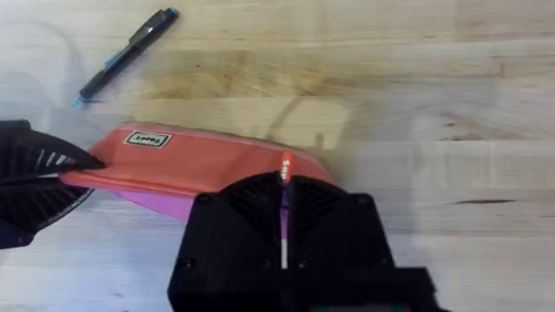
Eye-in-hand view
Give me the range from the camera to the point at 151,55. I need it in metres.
0.321 metres.

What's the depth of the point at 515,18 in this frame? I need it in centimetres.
Roughly 28.7 centimetres.

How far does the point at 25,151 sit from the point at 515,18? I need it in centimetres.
I get 41.3 centimetres.

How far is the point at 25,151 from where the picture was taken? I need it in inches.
8.6 inches from the camera.

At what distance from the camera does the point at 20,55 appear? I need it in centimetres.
Looks like 33.6 centimetres.

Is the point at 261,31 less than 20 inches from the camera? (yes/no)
Yes

